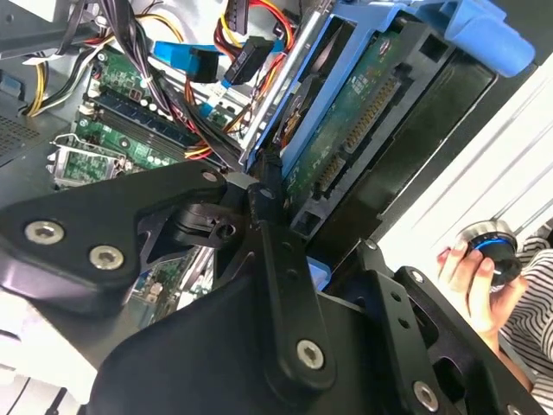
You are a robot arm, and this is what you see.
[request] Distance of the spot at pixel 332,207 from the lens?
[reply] Around 0.114 metres.
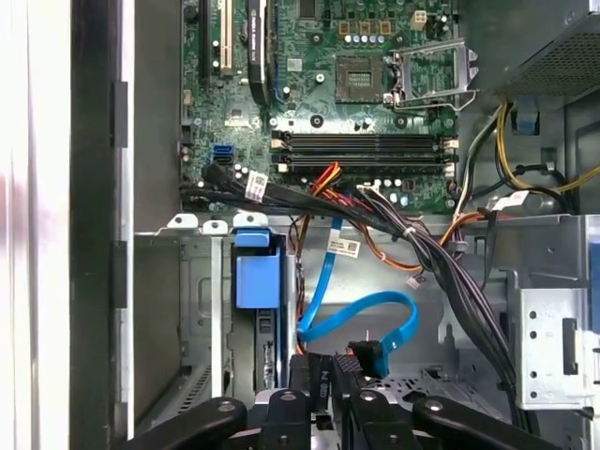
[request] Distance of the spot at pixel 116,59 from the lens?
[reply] Around 0.175 metres.
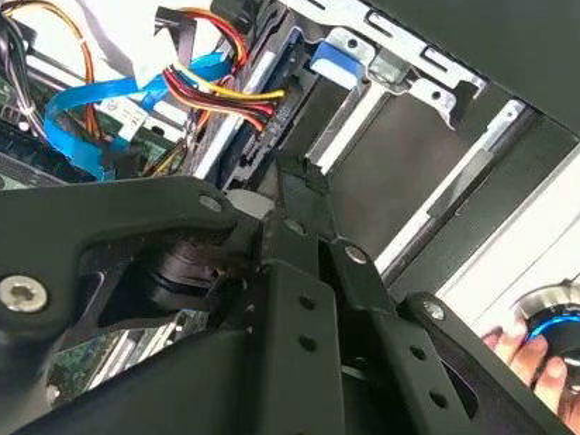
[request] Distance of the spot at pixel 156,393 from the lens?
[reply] Around 0.069 metres.
